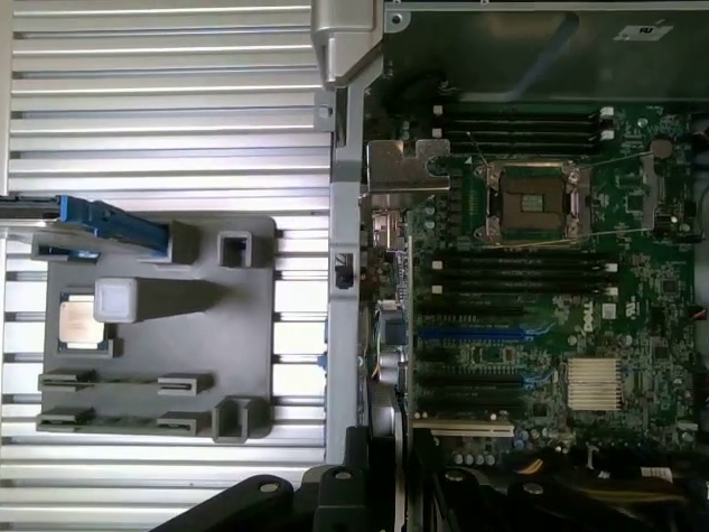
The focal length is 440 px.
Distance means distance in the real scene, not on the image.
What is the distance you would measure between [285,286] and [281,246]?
3.8 cm

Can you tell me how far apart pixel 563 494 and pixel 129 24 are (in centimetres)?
52.9

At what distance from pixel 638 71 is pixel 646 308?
19.8cm

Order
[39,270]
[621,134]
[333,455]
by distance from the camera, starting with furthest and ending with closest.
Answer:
[39,270], [621,134], [333,455]

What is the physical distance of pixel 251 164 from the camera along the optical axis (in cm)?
42.8

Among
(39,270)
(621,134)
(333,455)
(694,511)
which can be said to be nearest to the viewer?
(333,455)

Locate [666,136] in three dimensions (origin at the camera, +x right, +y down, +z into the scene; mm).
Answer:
(279, -116, 391)

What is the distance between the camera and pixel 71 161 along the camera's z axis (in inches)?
17.14

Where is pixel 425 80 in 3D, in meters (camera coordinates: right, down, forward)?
(0.057, -0.151, 0.358)

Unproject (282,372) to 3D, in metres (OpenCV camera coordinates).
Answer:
(-0.068, 0.101, 0.415)

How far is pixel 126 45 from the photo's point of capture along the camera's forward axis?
0.44m

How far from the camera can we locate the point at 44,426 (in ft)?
1.27

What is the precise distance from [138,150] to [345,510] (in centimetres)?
44.1

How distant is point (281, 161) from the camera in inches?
16.80

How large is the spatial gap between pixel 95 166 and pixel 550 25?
0.41 m

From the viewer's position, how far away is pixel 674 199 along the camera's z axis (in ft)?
1.28

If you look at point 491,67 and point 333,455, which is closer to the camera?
point 333,455

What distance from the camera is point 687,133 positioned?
394 millimetres

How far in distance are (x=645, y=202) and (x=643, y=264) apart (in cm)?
5.6

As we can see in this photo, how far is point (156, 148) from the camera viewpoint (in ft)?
1.42

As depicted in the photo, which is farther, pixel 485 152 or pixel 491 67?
pixel 485 152

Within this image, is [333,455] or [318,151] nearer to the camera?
[333,455]

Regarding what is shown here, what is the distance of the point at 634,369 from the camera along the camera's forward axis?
15.10 inches
